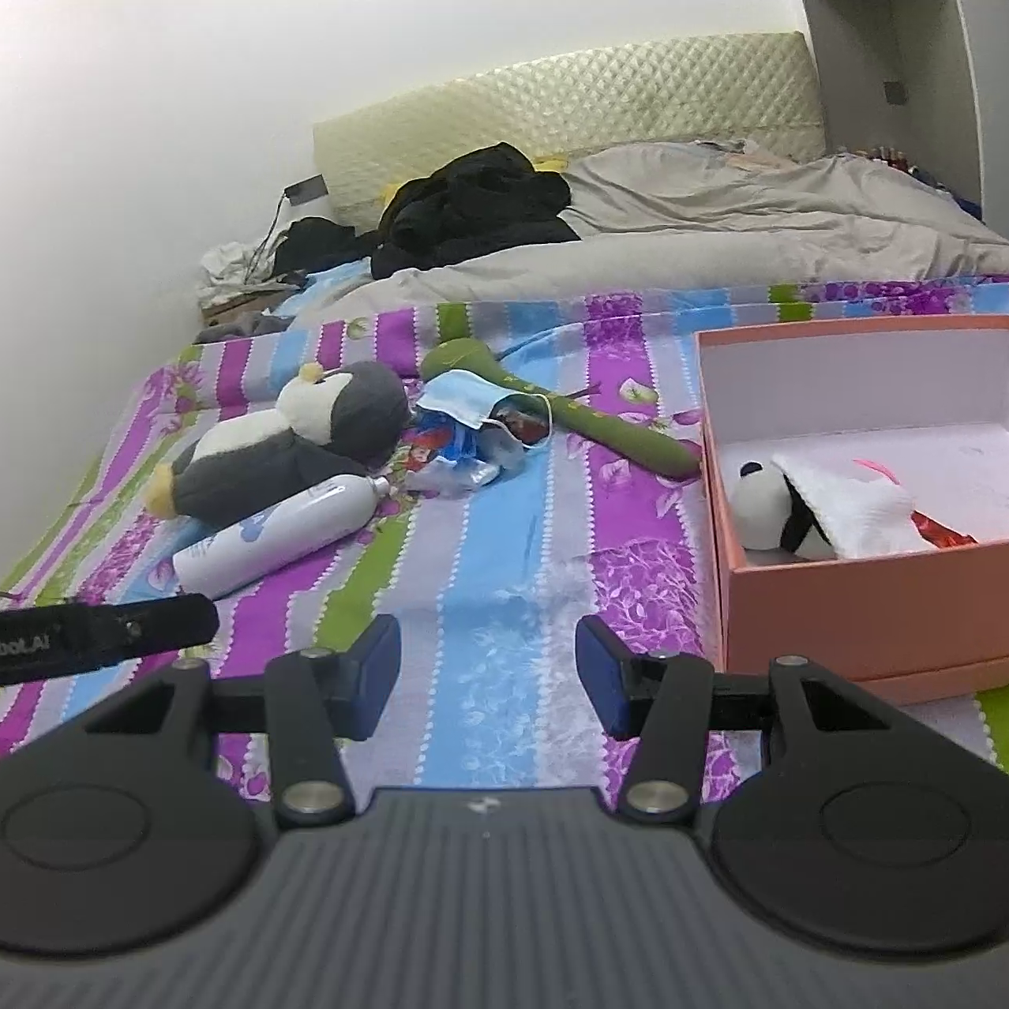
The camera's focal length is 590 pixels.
> Would a robot that picked up the open pink box near (911, 599) and carried it to the blue face mask near (463, 399) need to move it farther from the camera or closer to the camera? Format: JSON
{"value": "farther"}
> If a person carried the small panda plush near (770, 505) to the blue face mask near (463, 399), would they be moving it farther from the camera or closer to the camera? Format: JSON
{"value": "farther"}
> If the white spray bottle near (280, 538) were picked up and set down at the open pink box near (911, 599), which way would it have moved across the image: left or right? Format: JSON
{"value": "right"}
> If the white spray bottle near (280, 538) were picked up and set down at the white cloth near (856, 505), which way would it have moved across the image: left or right? Format: JSON
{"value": "right"}
> right or left: to end up in the horizontal centre of the frame, which way does the small panda plush near (770, 505) move? Format: JSON
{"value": "left"}
